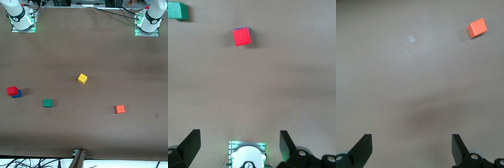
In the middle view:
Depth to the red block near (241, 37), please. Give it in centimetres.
~44.6 centimetres
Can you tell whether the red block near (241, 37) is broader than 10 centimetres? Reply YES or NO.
NO
